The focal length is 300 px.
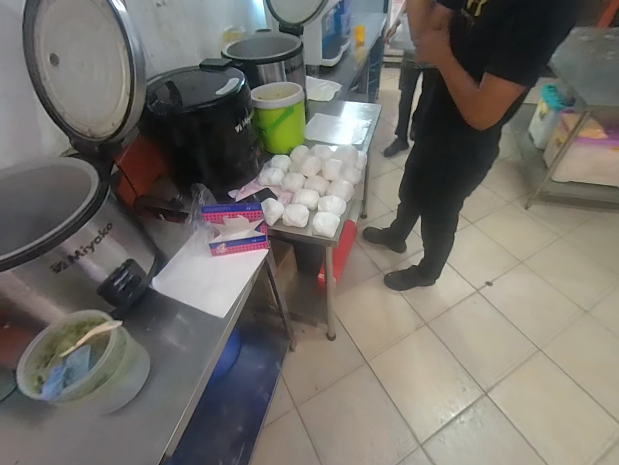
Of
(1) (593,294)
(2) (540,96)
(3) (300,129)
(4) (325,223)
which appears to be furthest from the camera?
(2) (540,96)

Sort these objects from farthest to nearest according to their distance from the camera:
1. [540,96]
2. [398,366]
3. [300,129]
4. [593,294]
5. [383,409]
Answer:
[540,96]
[593,294]
[398,366]
[383,409]
[300,129]

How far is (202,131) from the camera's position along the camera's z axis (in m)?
1.010

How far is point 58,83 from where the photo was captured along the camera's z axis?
2.618ft

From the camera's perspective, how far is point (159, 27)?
1102 millimetres

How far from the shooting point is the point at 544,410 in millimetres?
1350

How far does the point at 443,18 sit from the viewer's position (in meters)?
0.890

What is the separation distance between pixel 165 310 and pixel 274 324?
61.7 cm

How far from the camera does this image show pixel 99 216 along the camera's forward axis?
2.301 ft

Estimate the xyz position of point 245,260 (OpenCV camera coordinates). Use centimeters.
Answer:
(-19.6, 8.4, 94.5)

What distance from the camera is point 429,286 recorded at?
1.726 metres

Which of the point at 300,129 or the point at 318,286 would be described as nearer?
the point at 300,129

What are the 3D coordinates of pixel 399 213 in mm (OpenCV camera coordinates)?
(522, -110, 1693)

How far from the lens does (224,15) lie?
1.562 meters

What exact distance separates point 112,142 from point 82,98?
16.3cm

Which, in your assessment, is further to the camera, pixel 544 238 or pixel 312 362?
pixel 544 238

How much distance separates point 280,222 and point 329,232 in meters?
0.174

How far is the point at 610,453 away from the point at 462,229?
130.5 centimetres

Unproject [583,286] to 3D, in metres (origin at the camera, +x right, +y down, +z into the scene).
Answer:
(1.663, 0.327, 1.730)

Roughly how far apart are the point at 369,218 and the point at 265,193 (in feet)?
3.966

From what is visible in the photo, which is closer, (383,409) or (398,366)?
(383,409)

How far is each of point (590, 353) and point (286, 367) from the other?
151.2 cm

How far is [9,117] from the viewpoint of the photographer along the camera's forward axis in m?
0.842
